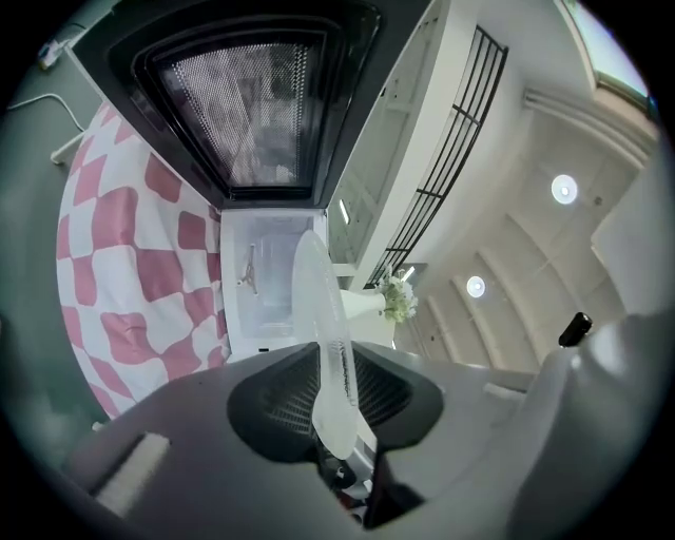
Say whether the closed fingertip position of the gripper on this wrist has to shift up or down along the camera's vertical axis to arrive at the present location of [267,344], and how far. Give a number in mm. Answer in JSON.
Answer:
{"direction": "down", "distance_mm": 125}

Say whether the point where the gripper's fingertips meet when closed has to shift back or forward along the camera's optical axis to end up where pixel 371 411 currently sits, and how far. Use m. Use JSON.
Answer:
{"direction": "back", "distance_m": 0.035}

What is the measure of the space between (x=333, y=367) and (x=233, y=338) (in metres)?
0.334

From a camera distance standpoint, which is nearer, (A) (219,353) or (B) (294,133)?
(B) (294,133)

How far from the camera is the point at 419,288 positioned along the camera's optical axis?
437.2 centimetres

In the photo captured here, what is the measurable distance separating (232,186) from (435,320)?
5.442 metres

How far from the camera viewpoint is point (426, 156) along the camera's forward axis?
171.8 centimetres

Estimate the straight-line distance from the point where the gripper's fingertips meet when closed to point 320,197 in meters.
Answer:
0.249

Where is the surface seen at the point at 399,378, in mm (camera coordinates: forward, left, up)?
(60, -29, -49)

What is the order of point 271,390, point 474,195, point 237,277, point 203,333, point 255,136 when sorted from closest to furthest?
point 271,390 < point 255,136 < point 203,333 < point 237,277 < point 474,195

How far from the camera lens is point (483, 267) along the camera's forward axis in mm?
3094

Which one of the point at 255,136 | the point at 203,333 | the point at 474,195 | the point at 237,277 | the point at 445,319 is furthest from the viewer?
the point at 445,319

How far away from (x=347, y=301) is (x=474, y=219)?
3840mm

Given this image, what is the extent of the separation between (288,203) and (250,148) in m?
0.133

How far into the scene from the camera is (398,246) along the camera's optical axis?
3.309 m

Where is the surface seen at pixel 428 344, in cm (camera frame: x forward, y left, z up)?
(436.4, -299.7, -240.3)

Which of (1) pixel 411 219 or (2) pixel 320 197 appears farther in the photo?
(1) pixel 411 219

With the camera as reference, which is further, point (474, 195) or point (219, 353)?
point (474, 195)

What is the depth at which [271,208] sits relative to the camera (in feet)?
1.036

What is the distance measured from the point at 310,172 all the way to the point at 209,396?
0.273 metres

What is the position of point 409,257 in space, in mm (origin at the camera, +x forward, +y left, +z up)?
(3575, -1789, 260)

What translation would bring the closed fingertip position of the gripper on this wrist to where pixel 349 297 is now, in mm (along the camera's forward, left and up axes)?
(350, -37, -32)

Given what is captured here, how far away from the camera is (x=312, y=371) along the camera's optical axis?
97 mm

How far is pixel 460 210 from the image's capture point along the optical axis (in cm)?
253.0

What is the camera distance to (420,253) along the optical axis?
3.463 m

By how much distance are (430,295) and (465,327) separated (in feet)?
4.767

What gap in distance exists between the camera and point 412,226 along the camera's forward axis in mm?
2909
